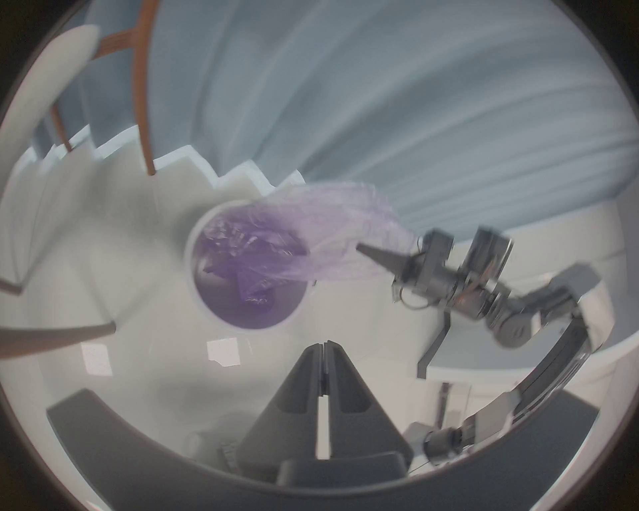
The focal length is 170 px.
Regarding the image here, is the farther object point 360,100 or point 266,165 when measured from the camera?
point 266,165

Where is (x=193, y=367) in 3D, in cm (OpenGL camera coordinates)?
(-31.8, -28.0, -32.3)

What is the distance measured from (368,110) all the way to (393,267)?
42.8 centimetres

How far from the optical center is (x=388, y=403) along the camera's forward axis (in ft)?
2.724

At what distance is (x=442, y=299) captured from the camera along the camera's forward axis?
19.2 centimetres

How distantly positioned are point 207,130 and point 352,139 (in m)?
0.398

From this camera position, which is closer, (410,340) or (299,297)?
(299,297)

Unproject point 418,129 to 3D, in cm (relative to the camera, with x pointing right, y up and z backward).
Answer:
(24.9, 32.0, -33.6)

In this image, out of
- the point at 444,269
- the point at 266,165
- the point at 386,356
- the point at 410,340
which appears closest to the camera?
the point at 444,269

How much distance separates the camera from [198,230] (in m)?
0.215

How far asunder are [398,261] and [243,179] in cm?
53.9

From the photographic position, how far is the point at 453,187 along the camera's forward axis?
0.629 m

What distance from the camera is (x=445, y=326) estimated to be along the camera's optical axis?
174.5cm

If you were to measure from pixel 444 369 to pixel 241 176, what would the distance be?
1707 millimetres

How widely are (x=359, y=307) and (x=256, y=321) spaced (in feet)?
1.915

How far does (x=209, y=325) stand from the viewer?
0.380 metres

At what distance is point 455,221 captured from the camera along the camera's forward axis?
1.011 meters

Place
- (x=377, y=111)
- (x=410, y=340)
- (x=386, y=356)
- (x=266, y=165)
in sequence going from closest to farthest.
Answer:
(x=377, y=111), (x=266, y=165), (x=386, y=356), (x=410, y=340)

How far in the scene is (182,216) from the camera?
0.383 meters

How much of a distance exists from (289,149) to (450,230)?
137.0cm

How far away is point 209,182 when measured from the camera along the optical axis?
44.2cm

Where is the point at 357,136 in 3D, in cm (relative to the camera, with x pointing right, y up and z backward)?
(10.9, 34.3, -42.4)
